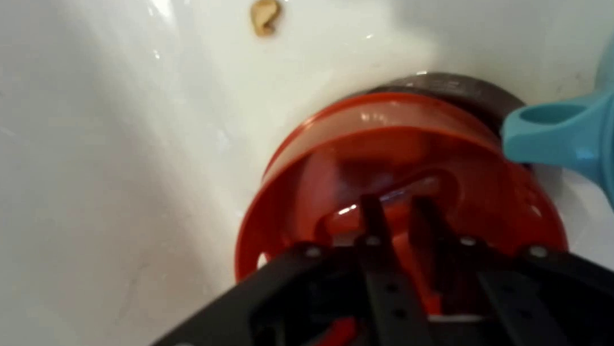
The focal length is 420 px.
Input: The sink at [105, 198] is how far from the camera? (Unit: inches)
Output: 7.3 in
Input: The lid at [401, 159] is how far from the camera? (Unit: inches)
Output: 7.4 in
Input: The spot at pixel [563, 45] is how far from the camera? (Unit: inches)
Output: 6.1 in
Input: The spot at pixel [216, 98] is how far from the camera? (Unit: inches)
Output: 8.1 in
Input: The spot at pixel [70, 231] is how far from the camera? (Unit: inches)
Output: 6.7 in
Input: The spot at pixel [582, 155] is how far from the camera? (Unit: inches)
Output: 4.4 in
